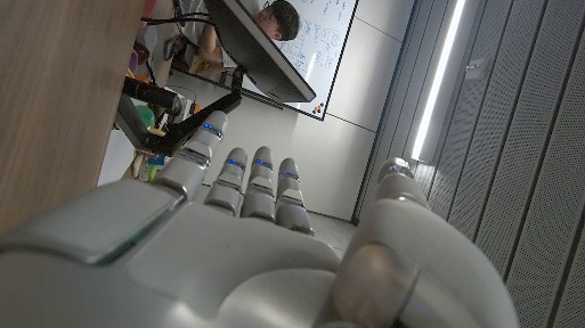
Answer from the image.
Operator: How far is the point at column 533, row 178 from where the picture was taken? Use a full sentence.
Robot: Measured from the camera, the point at column 533, row 178 is 1118 millimeters away.
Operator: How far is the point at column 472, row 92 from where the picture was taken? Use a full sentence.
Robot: Measured from the camera, the point at column 472, row 92 is 1538 millimeters away.
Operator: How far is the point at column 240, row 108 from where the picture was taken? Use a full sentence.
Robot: Measured from the camera, the point at column 240, row 108 is 2170 millimeters away.
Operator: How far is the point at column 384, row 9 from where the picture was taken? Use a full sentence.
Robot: Measured from the camera, the point at column 384, row 9 is 2328 millimeters away.
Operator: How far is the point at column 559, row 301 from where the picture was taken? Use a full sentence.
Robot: Measured from the camera, the point at column 559, row 301 is 943 millimeters away.
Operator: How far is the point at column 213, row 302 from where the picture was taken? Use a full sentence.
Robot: Measured from the camera, the point at column 213, row 302 is 53 millimeters away.
